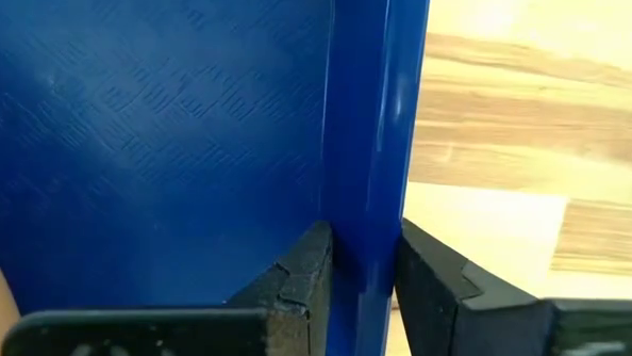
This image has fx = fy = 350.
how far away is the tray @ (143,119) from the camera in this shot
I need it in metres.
0.110 m
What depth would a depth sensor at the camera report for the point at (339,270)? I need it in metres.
0.103 m
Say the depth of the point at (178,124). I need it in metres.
0.110 m
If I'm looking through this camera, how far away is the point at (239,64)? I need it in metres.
0.106 m
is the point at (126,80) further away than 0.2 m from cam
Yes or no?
No
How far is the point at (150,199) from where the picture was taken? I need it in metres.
0.117 m
